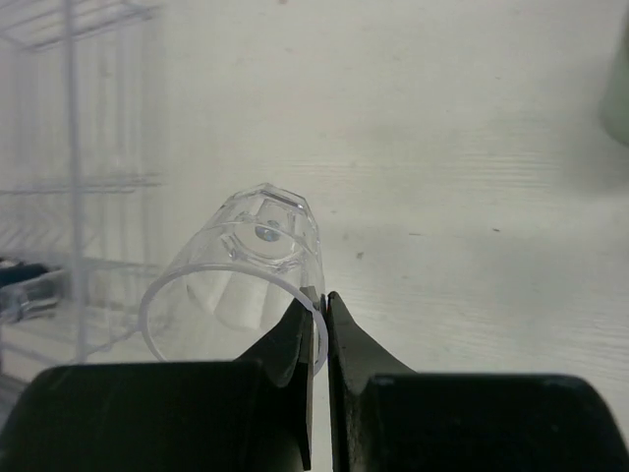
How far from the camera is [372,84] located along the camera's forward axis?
32.8cm

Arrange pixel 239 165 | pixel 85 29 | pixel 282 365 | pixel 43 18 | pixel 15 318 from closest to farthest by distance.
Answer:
pixel 282 365, pixel 239 165, pixel 15 318, pixel 85 29, pixel 43 18

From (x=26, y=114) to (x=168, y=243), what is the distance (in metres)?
0.346

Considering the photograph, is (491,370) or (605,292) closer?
(605,292)

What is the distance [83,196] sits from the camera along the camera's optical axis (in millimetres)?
521

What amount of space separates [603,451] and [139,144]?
51.4 cm

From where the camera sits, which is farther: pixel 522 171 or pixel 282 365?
pixel 522 171

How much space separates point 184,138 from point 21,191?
13.96 inches

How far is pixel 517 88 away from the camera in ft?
0.915

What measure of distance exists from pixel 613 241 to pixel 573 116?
0.295 feet

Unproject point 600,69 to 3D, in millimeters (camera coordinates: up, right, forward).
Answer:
(116, 186, 255)

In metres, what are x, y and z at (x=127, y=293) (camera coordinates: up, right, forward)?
(-0.066, -0.250, 0.492)

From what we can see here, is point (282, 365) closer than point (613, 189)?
Yes

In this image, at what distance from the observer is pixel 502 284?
0.293m

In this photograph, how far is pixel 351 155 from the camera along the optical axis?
34.1cm

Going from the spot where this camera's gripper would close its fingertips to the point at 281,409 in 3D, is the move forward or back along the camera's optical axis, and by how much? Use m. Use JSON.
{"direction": "back", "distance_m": 0.105}

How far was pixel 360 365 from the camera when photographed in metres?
0.081

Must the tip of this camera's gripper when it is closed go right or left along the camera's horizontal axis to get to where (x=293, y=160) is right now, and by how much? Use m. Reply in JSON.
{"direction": "left", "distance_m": 0.026}

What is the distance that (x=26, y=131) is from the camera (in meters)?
0.573

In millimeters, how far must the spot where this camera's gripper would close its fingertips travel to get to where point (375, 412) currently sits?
115

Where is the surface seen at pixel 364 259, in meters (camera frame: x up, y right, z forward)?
(-0.015, 0.037, 0.342)

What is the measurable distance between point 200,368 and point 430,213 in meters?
0.297

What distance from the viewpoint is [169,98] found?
1.428ft

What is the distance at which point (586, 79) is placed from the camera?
26.0cm

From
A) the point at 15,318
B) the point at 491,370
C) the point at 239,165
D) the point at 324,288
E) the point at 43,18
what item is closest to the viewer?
the point at 491,370

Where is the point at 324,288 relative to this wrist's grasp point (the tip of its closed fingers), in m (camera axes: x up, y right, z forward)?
(-0.025, 0.004, 0.212)

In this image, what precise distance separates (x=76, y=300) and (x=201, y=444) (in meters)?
0.620
